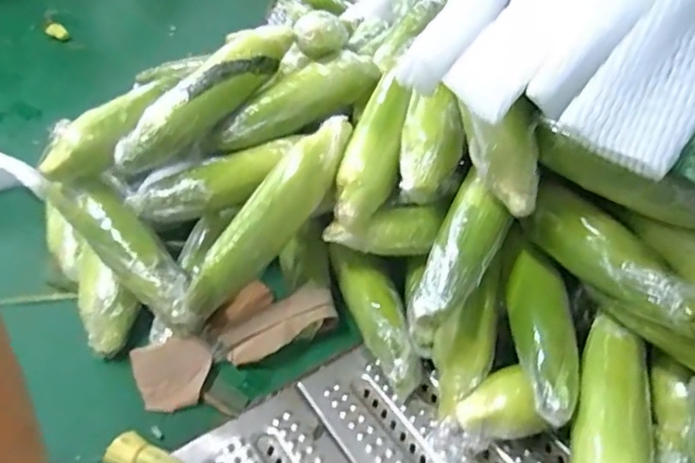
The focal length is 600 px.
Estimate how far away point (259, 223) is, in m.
0.550
